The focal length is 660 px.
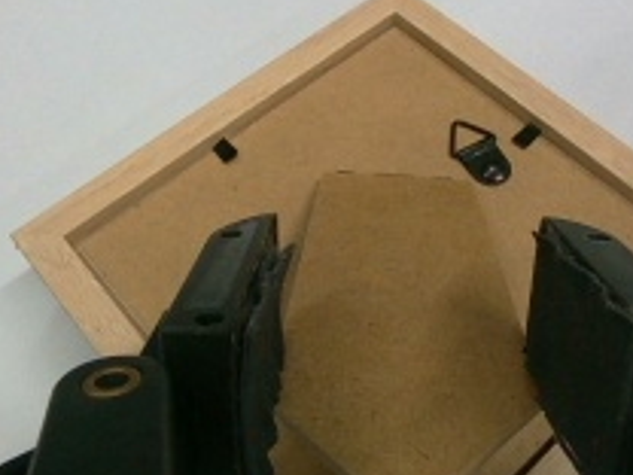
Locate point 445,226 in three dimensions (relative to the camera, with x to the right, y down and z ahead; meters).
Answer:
(0.025, -0.002, 0.129)

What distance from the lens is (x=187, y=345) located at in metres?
0.074

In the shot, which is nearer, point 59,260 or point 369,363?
point 369,363

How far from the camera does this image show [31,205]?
193 millimetres

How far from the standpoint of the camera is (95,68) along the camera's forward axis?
0.714 feet

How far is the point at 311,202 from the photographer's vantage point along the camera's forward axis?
0.154 m

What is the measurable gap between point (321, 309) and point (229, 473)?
1.45 inches

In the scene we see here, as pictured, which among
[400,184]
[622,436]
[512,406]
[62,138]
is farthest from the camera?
[62,138]

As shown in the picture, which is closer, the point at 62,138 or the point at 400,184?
the point at 400,184

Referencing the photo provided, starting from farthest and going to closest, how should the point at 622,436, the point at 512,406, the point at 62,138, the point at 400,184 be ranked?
the point at 62,138
the point at 400,184
the point at 512,406
the point at 622,436

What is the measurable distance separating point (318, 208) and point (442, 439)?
60 millimetres

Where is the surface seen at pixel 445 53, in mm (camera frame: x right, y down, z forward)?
(34, -48, 171)

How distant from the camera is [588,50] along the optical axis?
20.8 cm

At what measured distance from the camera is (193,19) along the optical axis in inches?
8.90

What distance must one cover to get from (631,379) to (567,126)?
0.321 feet

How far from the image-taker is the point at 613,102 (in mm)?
198

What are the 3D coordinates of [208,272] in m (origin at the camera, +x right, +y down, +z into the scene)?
(-0.014, 0.005, 0.088)

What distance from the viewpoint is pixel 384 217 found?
0.132 metres

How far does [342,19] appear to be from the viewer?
17.7cm

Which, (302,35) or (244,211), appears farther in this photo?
(302,35)

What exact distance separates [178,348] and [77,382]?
0.036ft

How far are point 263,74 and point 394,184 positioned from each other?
0.164ft

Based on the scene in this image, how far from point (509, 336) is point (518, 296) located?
1.26 inches
